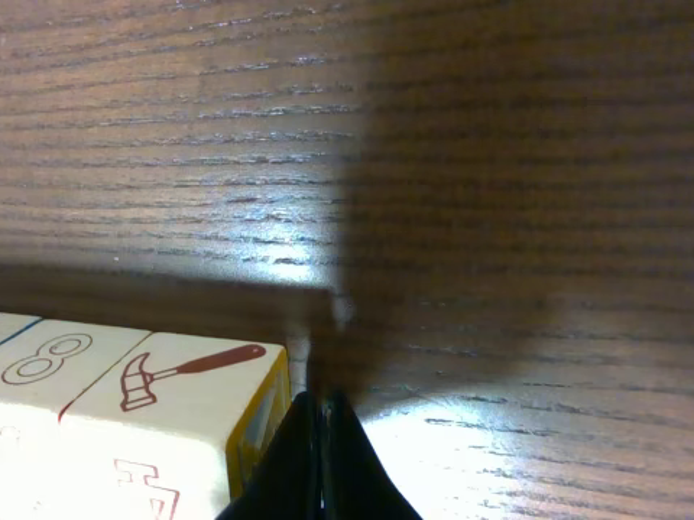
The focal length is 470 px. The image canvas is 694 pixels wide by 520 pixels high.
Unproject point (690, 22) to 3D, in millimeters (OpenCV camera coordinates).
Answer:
(45, -31, 65)

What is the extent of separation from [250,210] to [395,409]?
4.9 cm

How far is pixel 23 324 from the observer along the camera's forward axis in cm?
10.1

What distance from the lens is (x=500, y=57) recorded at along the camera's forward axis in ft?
0.229

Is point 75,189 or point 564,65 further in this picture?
point 75,189

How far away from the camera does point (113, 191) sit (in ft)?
0.294

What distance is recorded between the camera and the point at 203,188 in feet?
0.282

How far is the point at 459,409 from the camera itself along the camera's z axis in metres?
0.092

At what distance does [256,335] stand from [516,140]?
0.196 ft

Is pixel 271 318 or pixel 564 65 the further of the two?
pixel 271 318

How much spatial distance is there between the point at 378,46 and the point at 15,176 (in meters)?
0.079

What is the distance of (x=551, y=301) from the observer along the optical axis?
8.1cm

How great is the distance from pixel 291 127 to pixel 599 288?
57 millimetres

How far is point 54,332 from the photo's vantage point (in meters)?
0.097

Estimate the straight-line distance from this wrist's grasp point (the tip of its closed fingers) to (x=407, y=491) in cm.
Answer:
2.6

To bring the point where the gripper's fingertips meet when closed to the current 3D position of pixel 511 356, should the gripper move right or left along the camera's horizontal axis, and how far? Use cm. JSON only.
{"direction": "right", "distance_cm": 3.7}

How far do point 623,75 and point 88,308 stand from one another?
109mm

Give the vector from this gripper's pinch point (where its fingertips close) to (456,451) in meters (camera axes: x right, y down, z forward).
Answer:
(0.029, 0.004, 0.001)

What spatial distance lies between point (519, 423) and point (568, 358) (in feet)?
0.053

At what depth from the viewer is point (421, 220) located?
8.0 cm

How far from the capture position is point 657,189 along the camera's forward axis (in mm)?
72

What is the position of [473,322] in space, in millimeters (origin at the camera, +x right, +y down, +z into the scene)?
(22, 11, 85)

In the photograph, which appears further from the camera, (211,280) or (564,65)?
(211,280)

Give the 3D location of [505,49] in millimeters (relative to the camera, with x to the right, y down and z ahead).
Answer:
(23, -30, 69)
